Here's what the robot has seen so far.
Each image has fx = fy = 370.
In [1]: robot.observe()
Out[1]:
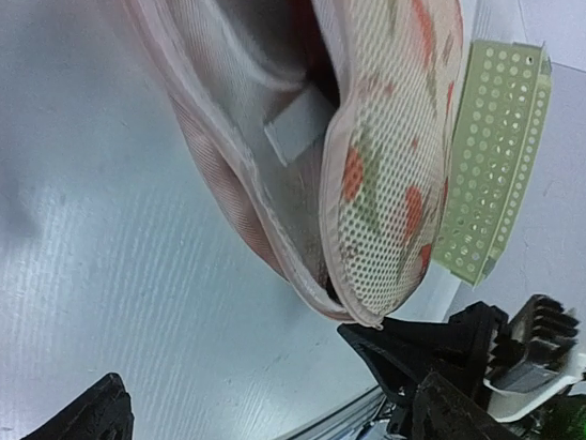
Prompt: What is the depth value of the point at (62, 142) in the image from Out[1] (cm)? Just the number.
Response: 11.1

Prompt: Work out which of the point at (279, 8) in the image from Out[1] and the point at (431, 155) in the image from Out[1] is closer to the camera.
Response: point at (279, 8) in the image from Out[1]

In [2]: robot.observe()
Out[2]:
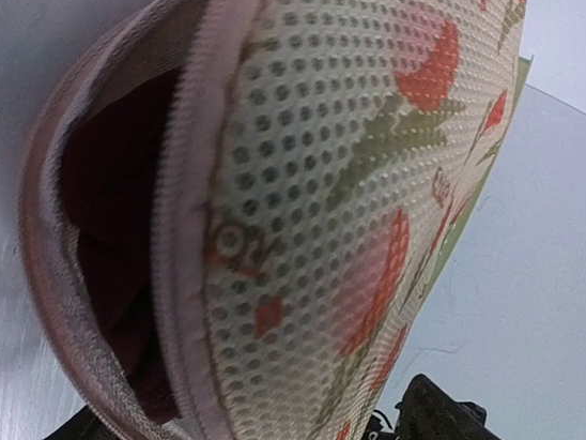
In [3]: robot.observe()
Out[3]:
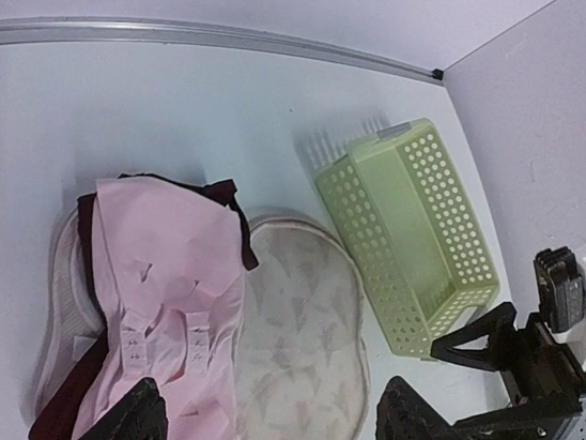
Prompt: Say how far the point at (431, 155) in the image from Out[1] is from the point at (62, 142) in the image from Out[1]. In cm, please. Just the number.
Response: 16.6

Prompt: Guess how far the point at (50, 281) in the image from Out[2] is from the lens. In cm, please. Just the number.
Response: 5.4

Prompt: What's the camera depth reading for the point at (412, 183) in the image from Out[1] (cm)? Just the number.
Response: 16.9

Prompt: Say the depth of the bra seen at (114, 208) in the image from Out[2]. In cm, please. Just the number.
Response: 5.3

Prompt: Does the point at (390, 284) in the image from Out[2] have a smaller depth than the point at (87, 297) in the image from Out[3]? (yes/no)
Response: yes

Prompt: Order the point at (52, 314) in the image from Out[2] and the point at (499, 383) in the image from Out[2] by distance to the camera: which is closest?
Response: point at (52, 314) in the image from Out[2]

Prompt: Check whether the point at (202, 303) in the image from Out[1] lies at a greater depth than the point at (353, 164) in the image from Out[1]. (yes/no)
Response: yes

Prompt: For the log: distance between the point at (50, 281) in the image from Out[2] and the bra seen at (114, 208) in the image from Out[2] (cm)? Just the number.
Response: 1.9

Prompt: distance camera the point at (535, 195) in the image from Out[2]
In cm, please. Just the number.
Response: 67.3

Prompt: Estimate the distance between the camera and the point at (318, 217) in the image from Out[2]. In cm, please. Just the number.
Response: 5.4

